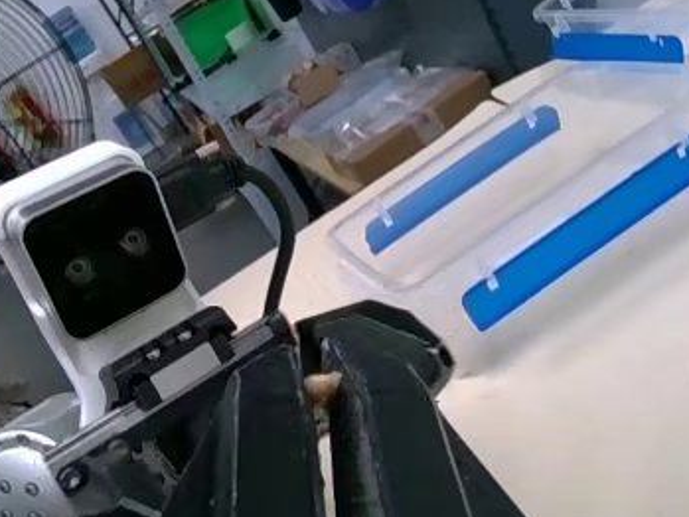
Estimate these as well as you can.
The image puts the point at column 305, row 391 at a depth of 79 mm.
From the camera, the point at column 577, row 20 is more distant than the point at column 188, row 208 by 410 mm.
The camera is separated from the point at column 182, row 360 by 198 mm.
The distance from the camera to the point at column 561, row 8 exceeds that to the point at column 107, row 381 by 453 mm.
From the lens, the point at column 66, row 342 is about 204 mm away.
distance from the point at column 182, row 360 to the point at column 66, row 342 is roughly 34 mm
